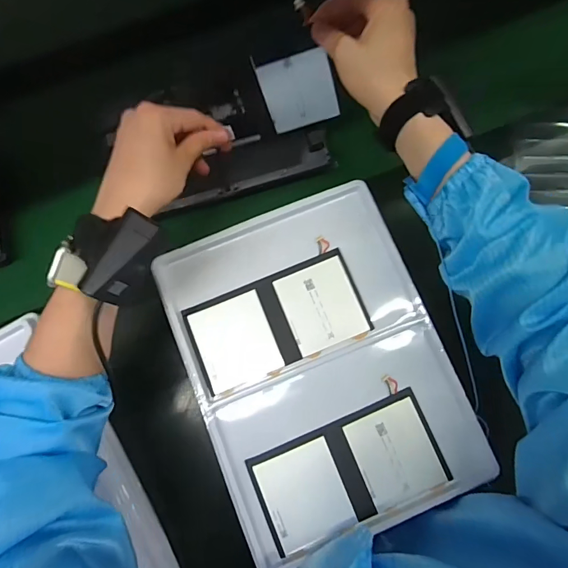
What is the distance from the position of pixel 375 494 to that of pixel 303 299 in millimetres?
196

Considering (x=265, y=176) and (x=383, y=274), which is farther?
(x=265, y=176)

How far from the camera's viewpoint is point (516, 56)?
49.3cm

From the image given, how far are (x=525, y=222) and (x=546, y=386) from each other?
12.4 centimetres

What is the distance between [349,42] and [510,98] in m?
0.26

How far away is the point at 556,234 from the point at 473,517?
23.6cm

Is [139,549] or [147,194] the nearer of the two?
[147,194]

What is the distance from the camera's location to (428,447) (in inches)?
15.09

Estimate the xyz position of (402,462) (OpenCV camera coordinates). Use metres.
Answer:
(0.112, 0.169, 0.382)

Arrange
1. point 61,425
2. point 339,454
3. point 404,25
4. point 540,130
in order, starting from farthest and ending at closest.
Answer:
point 540,130, point 339,454, point 404,25, point 61,425

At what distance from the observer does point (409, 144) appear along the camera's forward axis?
34.8 cm

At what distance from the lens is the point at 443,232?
1.168 ft

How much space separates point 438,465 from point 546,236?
0.742ft

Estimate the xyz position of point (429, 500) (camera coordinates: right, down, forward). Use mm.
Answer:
(136, 202, 374)

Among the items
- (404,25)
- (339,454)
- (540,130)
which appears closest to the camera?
(404,25)

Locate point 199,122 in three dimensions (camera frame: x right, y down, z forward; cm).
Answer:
(-7.7, -14.9, 38.3)

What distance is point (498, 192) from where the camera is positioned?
1.056 feet

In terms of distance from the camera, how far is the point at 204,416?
396 millimetres

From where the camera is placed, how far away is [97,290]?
298 millimetres

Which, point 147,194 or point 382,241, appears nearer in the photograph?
point 147,194

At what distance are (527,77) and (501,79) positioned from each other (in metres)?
0.03

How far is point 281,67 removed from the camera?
0.41m

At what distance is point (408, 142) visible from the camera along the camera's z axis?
1.144 ft
